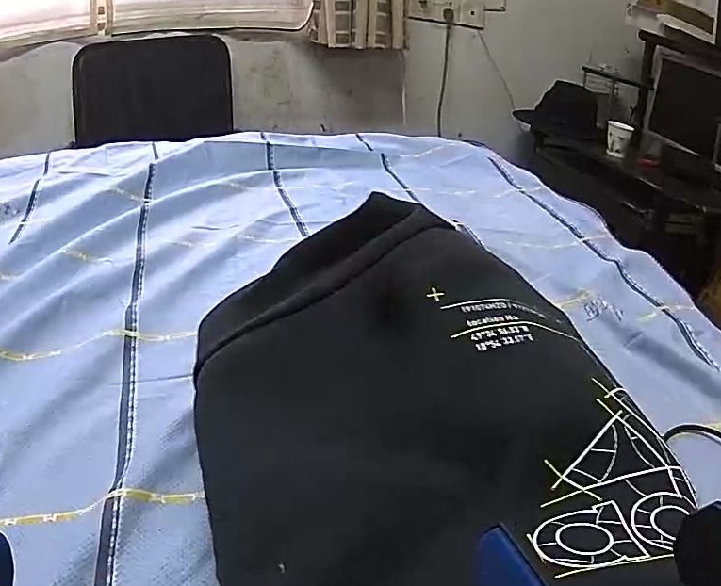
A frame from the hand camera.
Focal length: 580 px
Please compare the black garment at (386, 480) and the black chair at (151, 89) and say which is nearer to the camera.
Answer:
It's the black garment.
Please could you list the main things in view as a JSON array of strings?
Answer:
["black garment", "blue striped sheet", "black chair", "black hat", "white cup", "dark screen", "dark furniture", "curtain", "window"]
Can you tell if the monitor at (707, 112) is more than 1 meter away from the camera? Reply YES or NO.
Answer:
YES
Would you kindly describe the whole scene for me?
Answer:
A folded black garment with white and yellow printing lies on a light blue sheet with dark stripes and yellow lines. Behind it are a black chair back, a worn pale wall and a curtained window. On the right, dark furniture holds a hat, a small white cup and a dark screen.
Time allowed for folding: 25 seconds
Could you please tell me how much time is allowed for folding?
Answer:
25 seconds
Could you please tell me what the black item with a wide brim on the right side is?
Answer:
It looks like a black hat.
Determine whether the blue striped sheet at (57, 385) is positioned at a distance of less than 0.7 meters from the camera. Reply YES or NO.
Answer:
YES
